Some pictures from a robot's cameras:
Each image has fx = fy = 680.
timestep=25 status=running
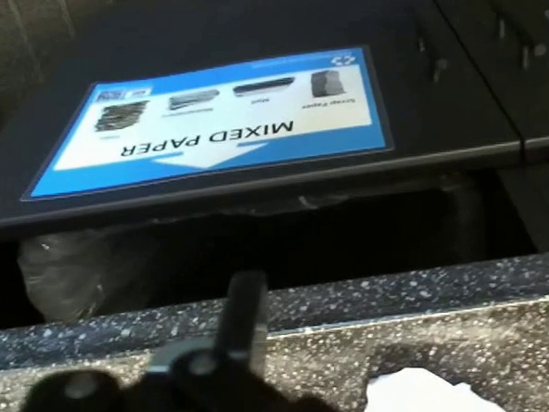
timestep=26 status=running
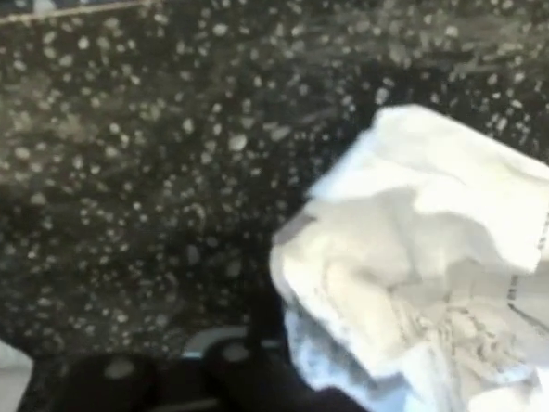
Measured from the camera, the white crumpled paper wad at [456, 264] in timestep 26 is 14.1 centimeters away.
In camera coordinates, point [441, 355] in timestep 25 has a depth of 35.0 centimeters.
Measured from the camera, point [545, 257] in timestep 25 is 35.2 centimeters away.
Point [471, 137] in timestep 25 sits 49.7 centimeters from the camera.
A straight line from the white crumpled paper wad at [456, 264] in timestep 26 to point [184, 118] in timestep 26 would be 6.4 centimeters long.
